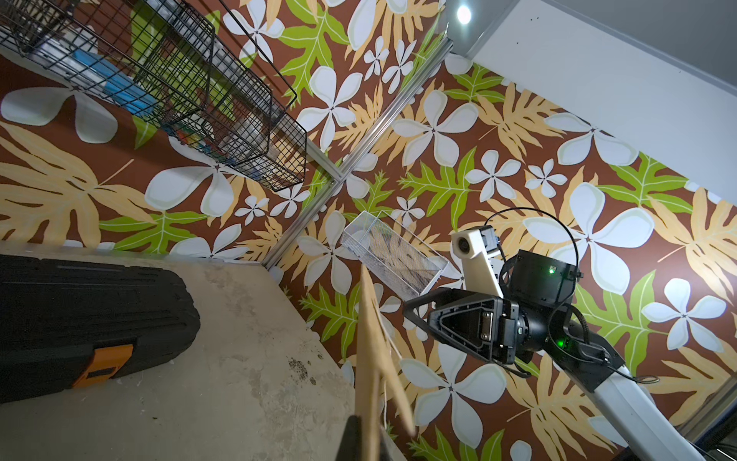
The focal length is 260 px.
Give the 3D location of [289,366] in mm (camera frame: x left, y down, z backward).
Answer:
(172, 289, -574)

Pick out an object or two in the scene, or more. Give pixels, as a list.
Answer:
- bag (368, 359)

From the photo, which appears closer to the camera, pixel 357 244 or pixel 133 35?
pixel 133 35

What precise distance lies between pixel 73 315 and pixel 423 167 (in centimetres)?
76.9

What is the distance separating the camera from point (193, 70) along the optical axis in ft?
1.30

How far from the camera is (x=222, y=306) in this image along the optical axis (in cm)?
56.4

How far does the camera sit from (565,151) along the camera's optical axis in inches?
27.16

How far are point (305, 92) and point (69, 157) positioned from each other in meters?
0.40

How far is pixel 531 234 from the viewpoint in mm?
679

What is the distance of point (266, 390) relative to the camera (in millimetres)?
481

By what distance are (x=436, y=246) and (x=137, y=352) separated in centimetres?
65.6

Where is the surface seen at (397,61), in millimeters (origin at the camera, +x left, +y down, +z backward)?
(-89, -449, -744)

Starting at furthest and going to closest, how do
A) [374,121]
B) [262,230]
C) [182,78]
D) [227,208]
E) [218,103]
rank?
[374,121] > [262,230] > [227,208] > [218,103] > [182,78]

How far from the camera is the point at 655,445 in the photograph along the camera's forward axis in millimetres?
348

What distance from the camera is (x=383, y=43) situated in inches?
25.84

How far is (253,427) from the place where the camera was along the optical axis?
409 millimetres

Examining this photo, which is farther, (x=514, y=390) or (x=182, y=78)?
(x=514, y=390)

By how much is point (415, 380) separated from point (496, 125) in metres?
0.72
